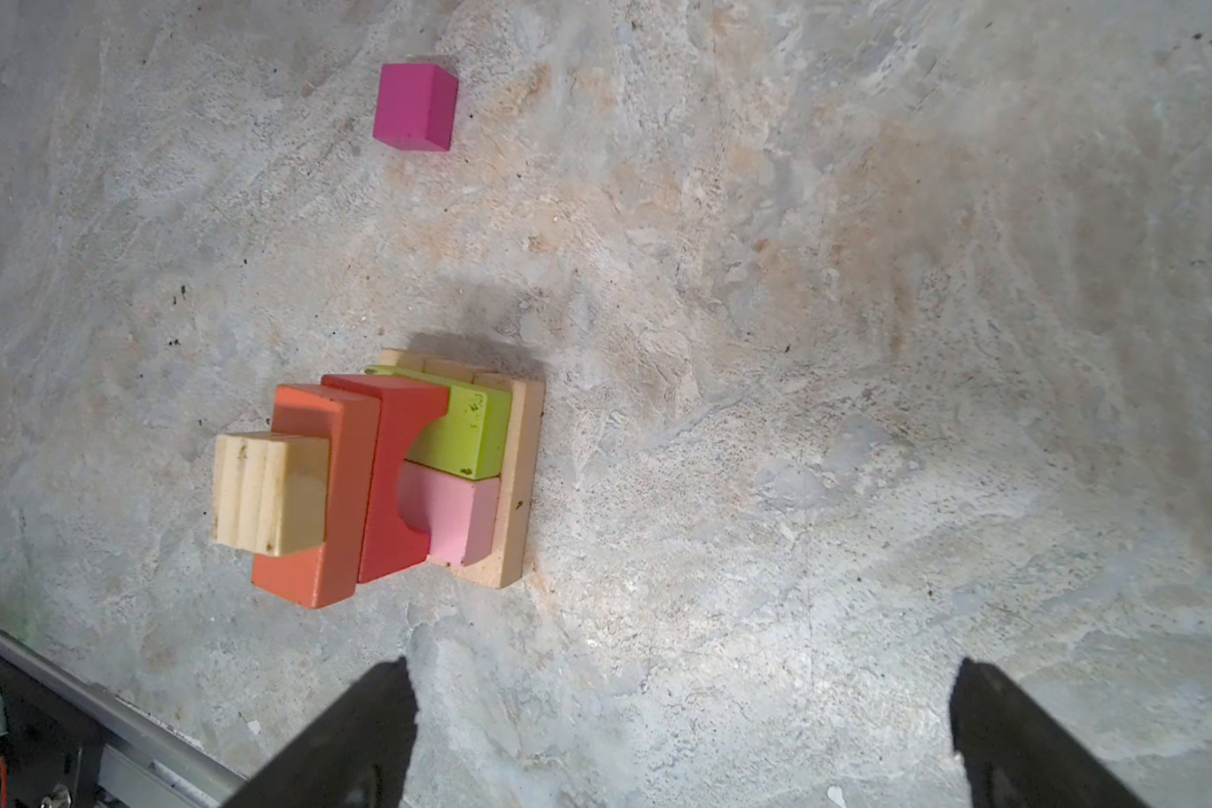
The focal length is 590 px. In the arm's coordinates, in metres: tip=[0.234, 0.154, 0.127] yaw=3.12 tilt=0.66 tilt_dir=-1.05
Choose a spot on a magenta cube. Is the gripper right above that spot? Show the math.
Magenta cube: at (416, 89)
Where the gripper would land: (799, 546)
Offset right in the image ≈ -0.152 m
Offset up in the image ≈ 0.169 m
Image right, in the arm's axes = (cos(yaw), sin(yaw)) = (cos(3.12), sin(3.12)) = (-1.000, 0.022)
Image up, in the arm's axes = (-sin(yaw), cos(yaw)) = (-0.022, -1.000)
Move = offset right × image right + offset up × image up = -0.152 × (-1.000, 0.022) + 0.169 × (-0.022, -1.000) = (0.148, -0.172) m
New position = tip + move = (0.234, 0.154) + (0.148, -0.172) = (0.382, -0.018) m
Length of the move = √(0.148² + (-0.172)²) = 0.227 m
Lined up (within 0.02 m)? 0.227 ≥ 0.02, so no
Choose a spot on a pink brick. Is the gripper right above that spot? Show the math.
Pink brick: at (446, 502)
Where the gripper would land: (799, 546)
Offset right in the image ≈ -0.122 m
Offset up in the image ≈ 0.012 m
Image right, in the arm's axes = (cos(yaw), sin(yaw)) = (cos(3.12), sin(3.12)) = (-1.000, 0.022)
Image up, in the arm's axes = (-sin(yaw), cos(yaw)) = (-0.022, -1.000)
Move = offset right × image right + offset up × image up = -0.122 × (-1.000, 0.022) + 0.012 × (-0.022, -1.000) = (0.122, -0.015) m
New position = tip + move = (0.234, 0.154) + (0.122, -0.015) = (0.356, 0.139) m
Length of the move = √(0.122² + (-0.015)²) = 0.123 m
Lined up (within 0.02 m)? 0.123 ≥ 0.02, so no
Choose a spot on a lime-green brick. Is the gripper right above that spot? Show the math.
Lime-green brick: at (463, 443)
Where the gripper would land: (799, 546)
Offset right in the image ≈ -0.115 m
Offset up in the image ≈ 0.033 m
Image right, in the arm's axes = (cos(yaw), sin(yaw)) = (cos(3.12), sin(3.12)) = (-1.000, 0.022)
Image up, in the arm's axes = (-sin(yaw), cos(yaw)) = (-0.022, -1.000)
Move = offset right × image right + offset up × image up = -0.115 × (-1.000, 0.022) + 0.033 × (-0.022, -1.000) = (0.114, -0.036) m
New position = tip + move = (0.234, 0.154) + (0.114, -0.036) = (0.348, 0.118) m
Length of the move = √(0.114² + (-0.036)²) = 0.120 m
Lined up (within 0.02 m)? 0.120 ≥ 0.02, so no
